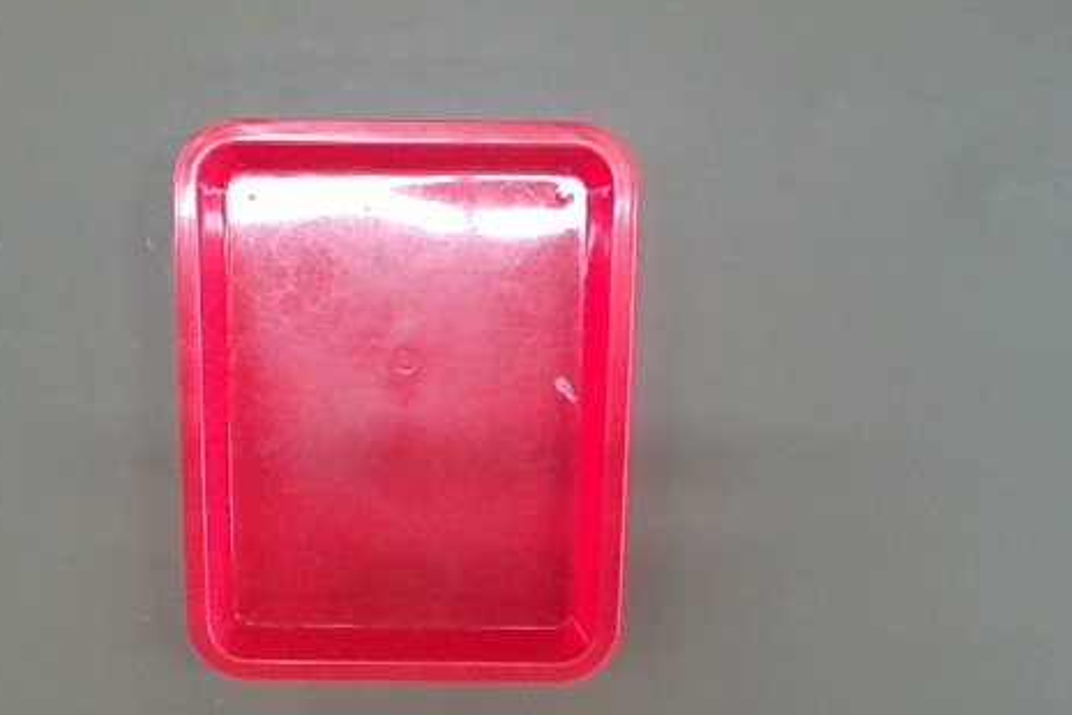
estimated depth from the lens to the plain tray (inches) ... 22
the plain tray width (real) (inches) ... 10
